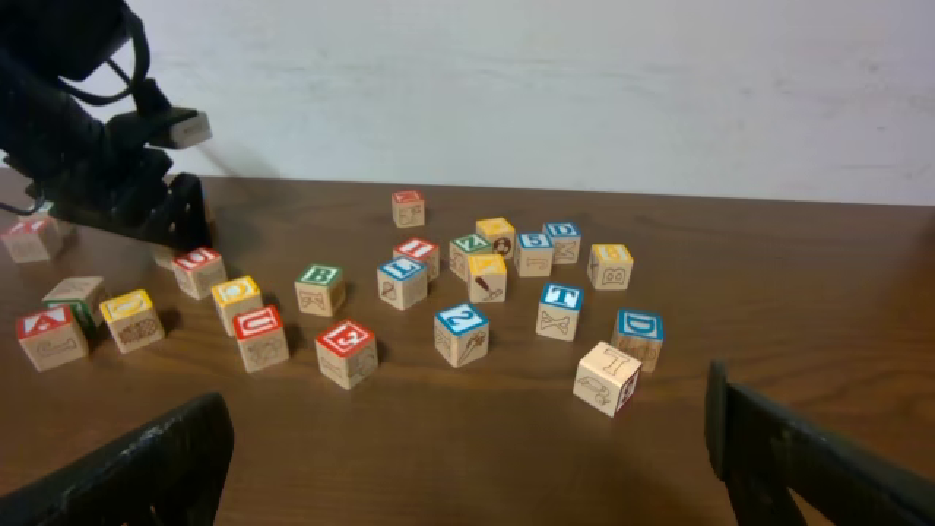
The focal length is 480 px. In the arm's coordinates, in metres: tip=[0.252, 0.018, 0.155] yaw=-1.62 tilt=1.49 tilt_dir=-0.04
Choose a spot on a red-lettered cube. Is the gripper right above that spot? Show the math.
Red-lettered cube: at (345, 344)
Going straight down, the gripper lands: below the picture
Gap right in the picture ≈ -0.080 m
Gap up in the picture ≈ 0.180 m
Picture right, in the arm's axes = (cos(yaw), sin(yaw)) = (cos(-1.62), sin(-1.62)) = (-0.049, -0.999)
Picture up, in the arm's axes = (-sin(yaw), cos(yaw)) = (0.999, -0.049)
Move = gap right × picture right + gap up × picture up = -0.080 × (-0.049, -0.999) + 0.180 × (0.999, -0.049) = (0.184, 0.071) m
Target = tip + move = (0.252, 0.018) + (0.184, 0.071) = (0.436, 0.089) m
Length of the move = √(0.184² + 0.071²) = 0.197 m
Lined up (within 0.02 m)? 0.197 ≥ 0.02, so no
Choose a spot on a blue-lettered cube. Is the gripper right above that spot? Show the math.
Blue-lettered cube: at (462, 323)
Going straight down, the gripper lands: below the picture
Gap right in the picture ≈ -0.003 m
Gap up in the picture ≈ 0.204 m
Picture right, in the arm's axes = (cos(yaw), sin(yaw)) = (cos(-1.62), sin(-1.62)) = (-0.049, -0.999)
Picture up, in the arm's axes = (-sin(yaw), cos(yaw)) = (0.999, -0.049)
Move = gap right × picture right + gap up × picture up = -0.003 × (-0.049, -0.999) + 0.204 × (0.999, -0.049) = (0.204, -0.007) m
Target = tip + move = (0.252, 0.018) + (0.204, -0.007) = (0.456, 0.011) m
Length of the move = √(0.204² + (-0.007)²) = 0.204 m
Lined up (within 0.02 m)? 0.204 ≥ 0.02, so no
